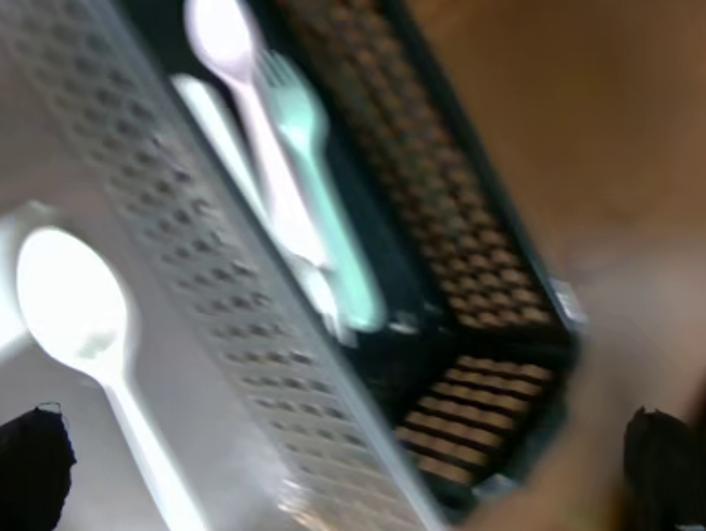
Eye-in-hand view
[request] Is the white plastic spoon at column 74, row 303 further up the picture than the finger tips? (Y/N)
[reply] Y
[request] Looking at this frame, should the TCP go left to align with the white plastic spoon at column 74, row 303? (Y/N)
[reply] Y
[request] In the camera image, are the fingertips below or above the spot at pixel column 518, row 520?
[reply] above
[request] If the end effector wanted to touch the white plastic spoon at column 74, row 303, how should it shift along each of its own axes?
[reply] left: 11.2 centimetres; down: 6.4 centimetres; forward: 14.0 centimetres
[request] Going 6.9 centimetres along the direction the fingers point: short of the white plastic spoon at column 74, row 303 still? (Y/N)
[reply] Y
